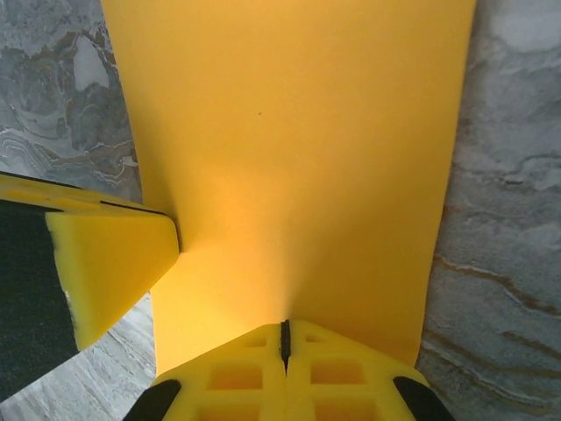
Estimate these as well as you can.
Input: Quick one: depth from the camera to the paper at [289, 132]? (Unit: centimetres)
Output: About 7.9 centimeters.
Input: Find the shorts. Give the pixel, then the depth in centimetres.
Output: I'd need a view that shows the shorts, and this one doesn't.
